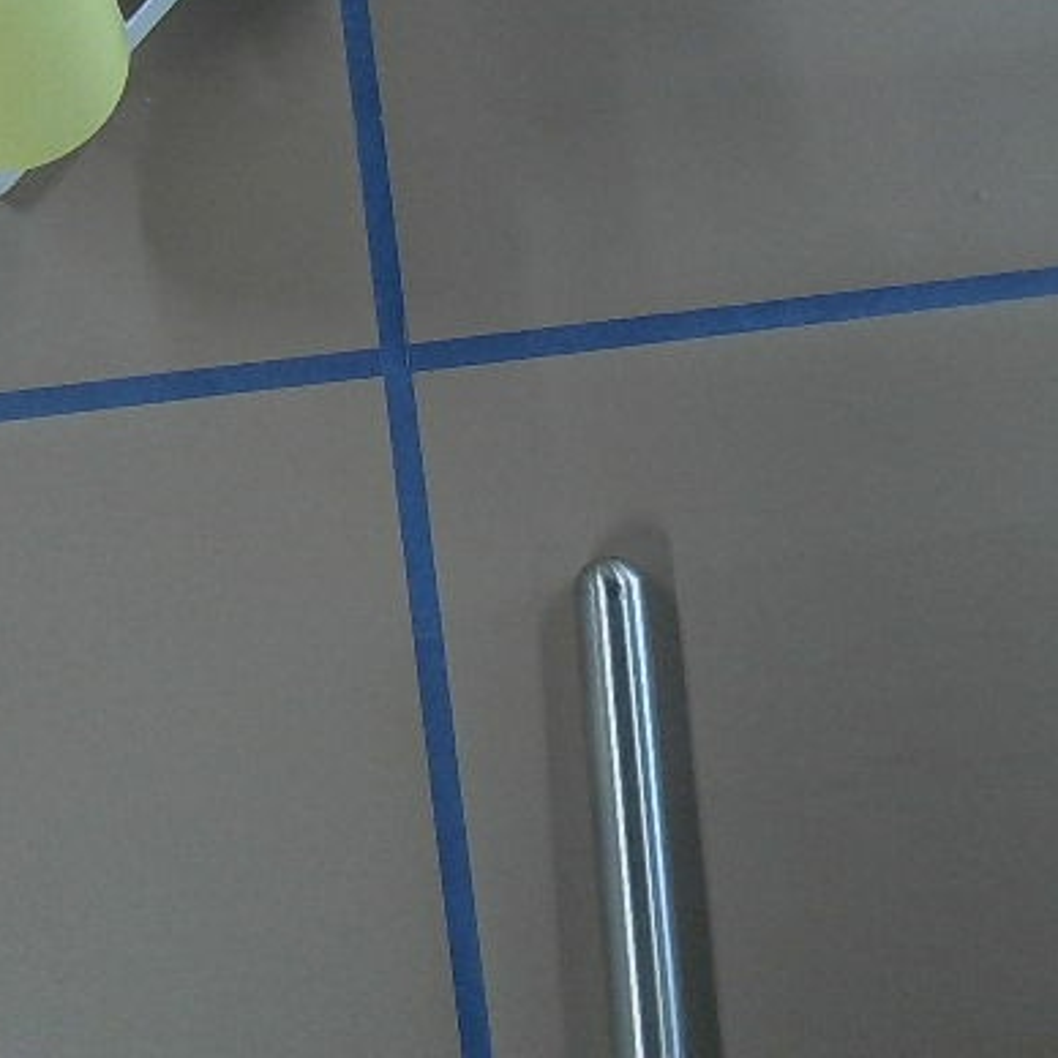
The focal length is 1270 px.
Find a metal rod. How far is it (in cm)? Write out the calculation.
Position in the image: (612, 587)
Edges: (597, 812), (663, 807)
Size in the image = √((663 − 597)² + (812 − 807)²) = 66 px
Physical size ≈ 2.1 cm
Depth = focal length × physical size / size in the image = 1270 × 2.1 / 66 = 40.4 cm
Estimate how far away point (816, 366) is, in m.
0.430
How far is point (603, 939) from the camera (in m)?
0.406
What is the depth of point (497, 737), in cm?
41.9
